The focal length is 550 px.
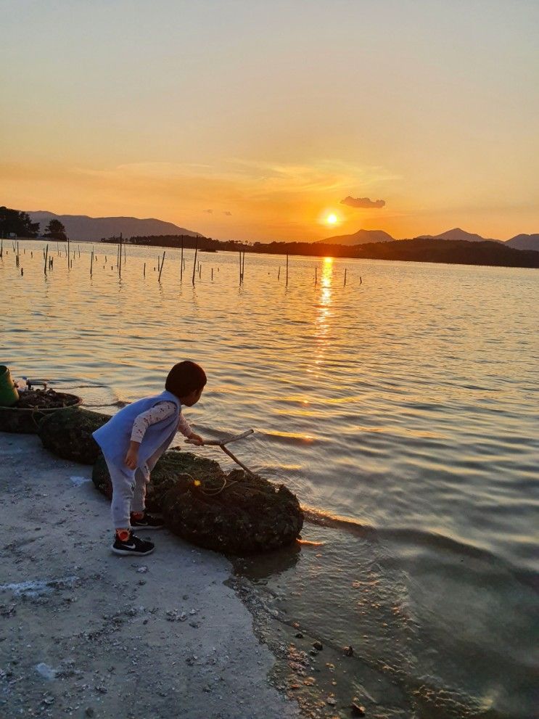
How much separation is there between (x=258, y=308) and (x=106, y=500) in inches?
1274

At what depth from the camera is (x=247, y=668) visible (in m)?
3.84

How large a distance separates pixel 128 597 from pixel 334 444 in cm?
574

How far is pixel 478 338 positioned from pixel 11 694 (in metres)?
26.1

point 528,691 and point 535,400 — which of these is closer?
point 528,691

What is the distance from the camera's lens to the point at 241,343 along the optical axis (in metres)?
21.9

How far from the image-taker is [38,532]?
542 cm

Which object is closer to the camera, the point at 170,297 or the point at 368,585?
the point at 368,585

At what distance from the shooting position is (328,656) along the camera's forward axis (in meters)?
4.18

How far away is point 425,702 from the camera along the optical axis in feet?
12.8

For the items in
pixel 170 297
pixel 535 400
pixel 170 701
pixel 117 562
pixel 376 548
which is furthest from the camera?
pixel 170 297

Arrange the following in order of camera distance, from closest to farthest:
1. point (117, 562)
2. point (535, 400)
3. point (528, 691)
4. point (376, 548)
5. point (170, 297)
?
point (528, 691) → point (117, 562) → point (376, 548) → point (535, 400) → point (170, 297)

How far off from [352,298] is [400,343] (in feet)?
99.9

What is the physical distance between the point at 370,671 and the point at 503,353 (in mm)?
20003

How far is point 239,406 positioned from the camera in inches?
475

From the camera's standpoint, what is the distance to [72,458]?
24.7ft

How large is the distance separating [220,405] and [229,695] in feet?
28.1

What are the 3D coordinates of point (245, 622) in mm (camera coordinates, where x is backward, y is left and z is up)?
(-4375, 191, -2092)

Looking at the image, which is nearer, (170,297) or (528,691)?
(528,691)

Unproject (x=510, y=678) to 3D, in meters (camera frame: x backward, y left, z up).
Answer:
(-4.28, -1.88, -2.49)

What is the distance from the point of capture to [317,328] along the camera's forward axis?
94.0ft

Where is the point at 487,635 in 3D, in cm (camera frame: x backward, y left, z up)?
(-479, -190, -240)

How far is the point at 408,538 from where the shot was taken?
6.41 metres
